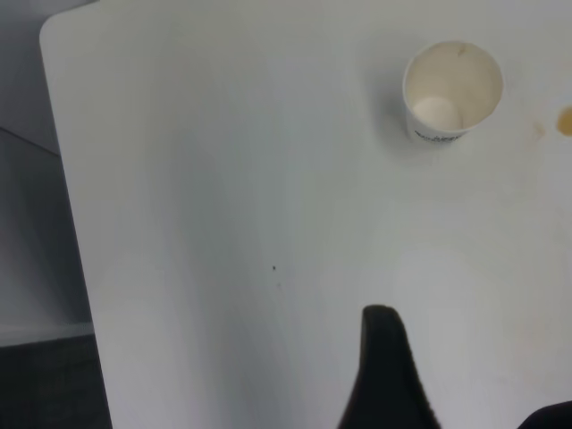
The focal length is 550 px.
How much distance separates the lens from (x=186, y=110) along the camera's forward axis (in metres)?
0.663

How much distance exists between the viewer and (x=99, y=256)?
2.129 ft

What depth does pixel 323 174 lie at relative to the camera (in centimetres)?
63.0

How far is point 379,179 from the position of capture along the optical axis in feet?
2.040

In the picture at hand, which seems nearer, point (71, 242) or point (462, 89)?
point (462, 89)

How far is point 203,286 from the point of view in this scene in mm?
628

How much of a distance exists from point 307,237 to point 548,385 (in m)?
0.294

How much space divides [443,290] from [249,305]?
0.702 ft

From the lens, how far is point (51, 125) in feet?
3.474

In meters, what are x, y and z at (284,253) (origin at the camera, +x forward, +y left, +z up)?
(0.622, 0.008, -0.037)

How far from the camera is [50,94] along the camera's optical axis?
68.1 centimetres

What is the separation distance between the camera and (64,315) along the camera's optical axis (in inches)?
26.44

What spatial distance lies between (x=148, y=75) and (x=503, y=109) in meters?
0.419

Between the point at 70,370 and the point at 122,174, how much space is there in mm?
1093

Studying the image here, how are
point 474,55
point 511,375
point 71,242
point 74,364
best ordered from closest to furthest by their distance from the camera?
1. point 474,55
2. point 511,375
3. point 71,242
4. point 74,364

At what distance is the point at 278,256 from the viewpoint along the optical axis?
0.622 meters

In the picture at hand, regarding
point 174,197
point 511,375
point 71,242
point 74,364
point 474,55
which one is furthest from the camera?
point 74,364

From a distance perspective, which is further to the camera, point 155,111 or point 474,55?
point 155,111

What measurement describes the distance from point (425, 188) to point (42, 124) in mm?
768

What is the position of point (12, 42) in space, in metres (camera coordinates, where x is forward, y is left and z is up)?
(0.738, 0.374, 0.239)

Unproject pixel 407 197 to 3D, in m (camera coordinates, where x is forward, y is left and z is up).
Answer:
(0.614, -0.130, 0.026)

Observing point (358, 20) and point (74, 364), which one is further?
point (74, 364)

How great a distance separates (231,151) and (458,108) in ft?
0.857
